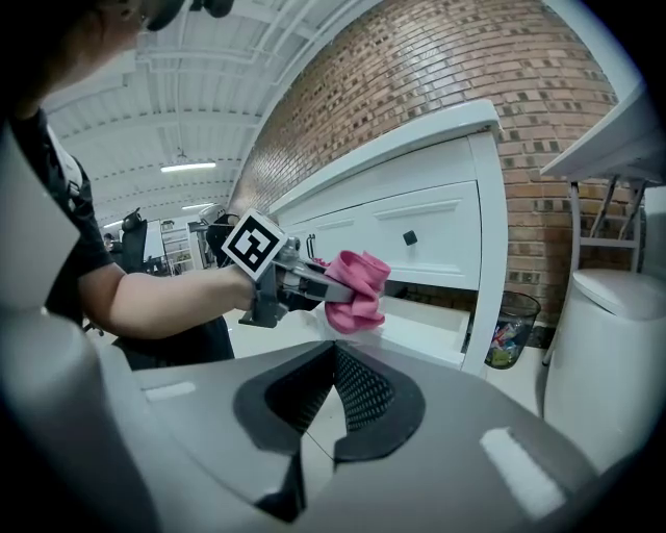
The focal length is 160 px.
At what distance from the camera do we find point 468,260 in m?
0.268

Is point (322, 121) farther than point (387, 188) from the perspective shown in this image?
Yes

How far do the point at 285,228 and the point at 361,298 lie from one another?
0.755 meters

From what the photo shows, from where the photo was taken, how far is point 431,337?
1.110ft

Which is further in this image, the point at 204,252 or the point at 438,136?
the point at 204,252

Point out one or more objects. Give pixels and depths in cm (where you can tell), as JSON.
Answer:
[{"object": "cloth", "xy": [356, 288], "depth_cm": 20.9}, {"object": "small waste bin", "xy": [509, 326]}]

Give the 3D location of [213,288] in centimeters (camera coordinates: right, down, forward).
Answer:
(-15.7, 3.1, 17.2)

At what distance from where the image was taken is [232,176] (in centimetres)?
348.5

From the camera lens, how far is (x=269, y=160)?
1.816 meters

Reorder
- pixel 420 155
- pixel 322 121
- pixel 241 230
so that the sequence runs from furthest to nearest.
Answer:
1. pixel 322 121
2. pixel 420 155
3. pixel 241 230

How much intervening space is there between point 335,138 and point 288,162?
2.391 ft

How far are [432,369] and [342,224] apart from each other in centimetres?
49.2

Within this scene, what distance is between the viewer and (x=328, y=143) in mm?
1039

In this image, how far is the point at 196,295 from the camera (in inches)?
6.27

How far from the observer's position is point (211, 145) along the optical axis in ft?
7.062

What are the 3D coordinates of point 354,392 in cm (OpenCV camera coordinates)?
(1.1, 7.6, 7.8)

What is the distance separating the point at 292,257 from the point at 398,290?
18.73 inches

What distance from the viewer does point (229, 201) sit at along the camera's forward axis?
461.5 centimetres
